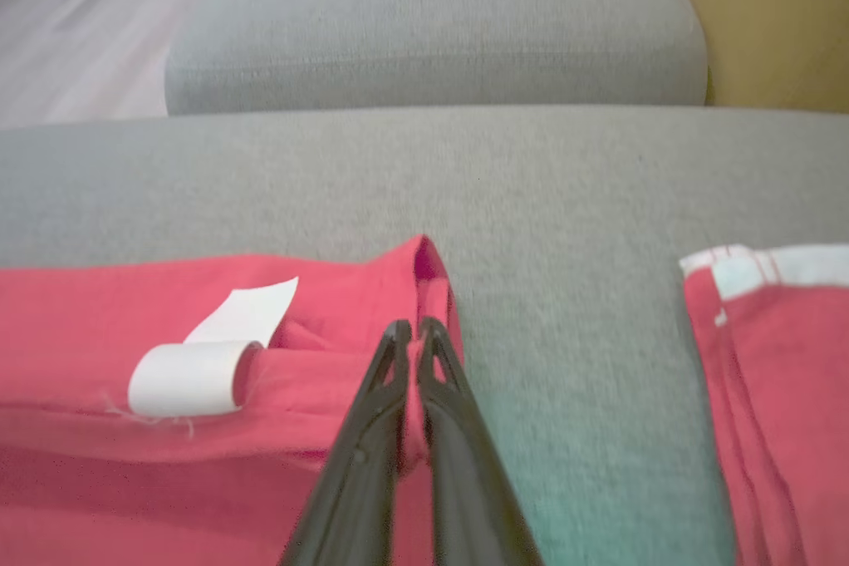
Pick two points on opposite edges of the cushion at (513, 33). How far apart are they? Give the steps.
Actual size: about 50.7 cm
Edges: (174, 41), (700, 30)
Apparent size = sqrt((700 - 174)^2 + (41 - 30)^2) = 526 px
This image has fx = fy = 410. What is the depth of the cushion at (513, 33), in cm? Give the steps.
Distance from the camera = focal length * actual size / apparent size = 410 * 50.7 / 526 = 39.5 cm
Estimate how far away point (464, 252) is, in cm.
18.3
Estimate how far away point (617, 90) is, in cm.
35.9
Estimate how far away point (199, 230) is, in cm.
20.6
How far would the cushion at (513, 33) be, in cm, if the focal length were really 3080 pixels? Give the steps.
Distance from the camera = focal length * actual size / apparent size = 3080 * 50.7 / 526 = 296.9 cm
